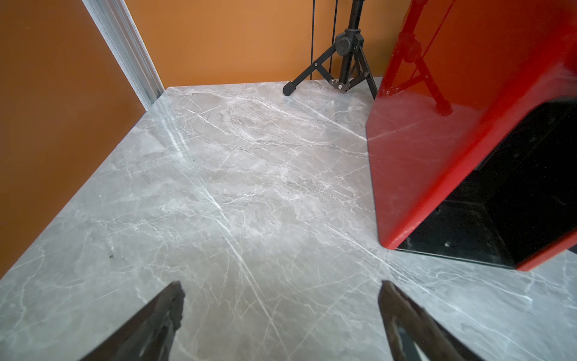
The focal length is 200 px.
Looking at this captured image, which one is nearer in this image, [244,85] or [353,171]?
[353,171]

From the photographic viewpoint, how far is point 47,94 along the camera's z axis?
0.255 metres

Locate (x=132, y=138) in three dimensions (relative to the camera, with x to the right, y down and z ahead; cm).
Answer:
(-23.4, -5.7, 31.4)

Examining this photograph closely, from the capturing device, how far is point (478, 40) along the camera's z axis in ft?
0.314

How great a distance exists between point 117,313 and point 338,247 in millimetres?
186

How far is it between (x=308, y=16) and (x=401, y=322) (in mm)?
412

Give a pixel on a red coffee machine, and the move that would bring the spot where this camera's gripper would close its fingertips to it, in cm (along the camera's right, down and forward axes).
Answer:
(437, 140), offset (9.1, -7.1, 2.3)

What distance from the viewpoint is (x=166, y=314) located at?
0.079m

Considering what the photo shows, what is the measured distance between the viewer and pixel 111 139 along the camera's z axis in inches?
13.39

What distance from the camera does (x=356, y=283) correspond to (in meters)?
0.161

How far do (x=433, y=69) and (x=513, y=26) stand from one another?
0.054 metres

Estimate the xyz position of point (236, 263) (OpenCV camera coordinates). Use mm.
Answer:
(-41, 71, 178)

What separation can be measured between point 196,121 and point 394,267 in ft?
1.070

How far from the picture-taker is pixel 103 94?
33.0 centimetres

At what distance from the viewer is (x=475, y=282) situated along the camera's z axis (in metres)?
0.156

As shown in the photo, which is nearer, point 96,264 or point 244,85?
point 96,264

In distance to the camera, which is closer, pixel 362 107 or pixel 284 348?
pixel 284 348

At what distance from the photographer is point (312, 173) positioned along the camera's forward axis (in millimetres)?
241
